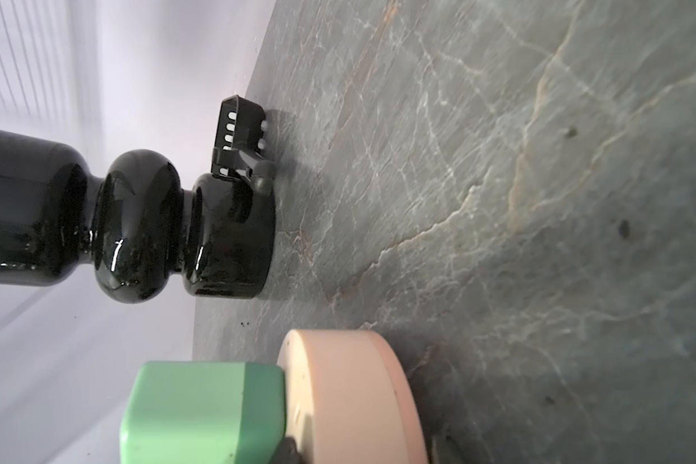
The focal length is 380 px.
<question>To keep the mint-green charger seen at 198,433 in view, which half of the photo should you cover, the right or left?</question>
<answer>right</answer>
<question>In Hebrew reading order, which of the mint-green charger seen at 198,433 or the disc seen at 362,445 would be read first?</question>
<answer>the disc</answer>
